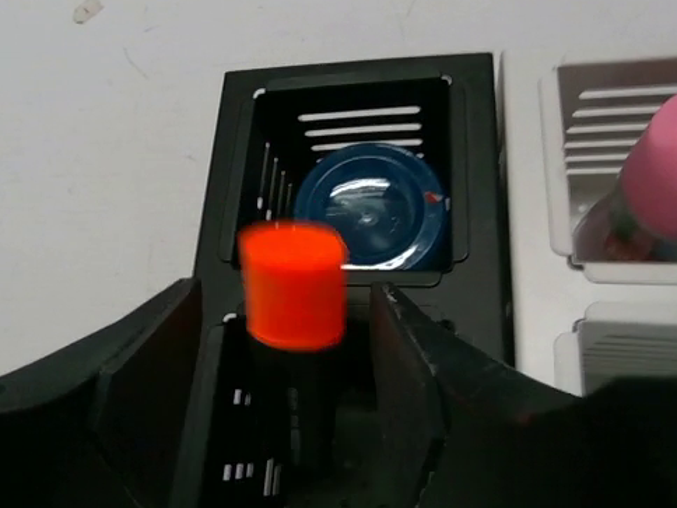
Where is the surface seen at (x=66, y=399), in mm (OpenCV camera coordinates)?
(-35, 19, 69)

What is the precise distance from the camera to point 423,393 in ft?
0.26

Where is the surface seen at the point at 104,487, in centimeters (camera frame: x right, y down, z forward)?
(-3.4, 3.4, 7.9)

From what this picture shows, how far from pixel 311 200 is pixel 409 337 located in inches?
5.37

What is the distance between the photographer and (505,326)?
6.80 inches

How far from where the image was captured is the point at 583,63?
19.6 centimetres

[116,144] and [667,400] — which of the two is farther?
[116,144]

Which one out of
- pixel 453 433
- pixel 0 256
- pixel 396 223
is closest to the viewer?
pixel 453 433

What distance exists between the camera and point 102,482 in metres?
0.08

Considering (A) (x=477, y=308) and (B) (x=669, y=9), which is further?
(B) (x=669, y=9)

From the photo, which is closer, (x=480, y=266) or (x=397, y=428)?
(x=397, y=428)

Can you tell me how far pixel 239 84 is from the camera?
21.9 cm

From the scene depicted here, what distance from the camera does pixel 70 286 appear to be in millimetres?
353

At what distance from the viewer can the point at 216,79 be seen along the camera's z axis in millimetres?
388

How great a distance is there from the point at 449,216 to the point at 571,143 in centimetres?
8.4

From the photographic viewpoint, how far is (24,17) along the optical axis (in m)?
0.45

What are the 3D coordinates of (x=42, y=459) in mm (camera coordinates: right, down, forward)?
(-33, 23, 60)

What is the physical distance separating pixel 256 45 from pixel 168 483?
0.34 m

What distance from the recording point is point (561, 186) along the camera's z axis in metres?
0.18

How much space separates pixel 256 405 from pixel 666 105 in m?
0.17

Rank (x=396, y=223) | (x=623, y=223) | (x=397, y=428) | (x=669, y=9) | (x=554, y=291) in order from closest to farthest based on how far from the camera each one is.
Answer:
(x=397, y=428), (x=554, y=291), (x=623, y=223), (x=396, y=223), (x=669, y=9)

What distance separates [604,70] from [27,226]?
0.37 m

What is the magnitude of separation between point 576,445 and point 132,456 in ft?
0.24
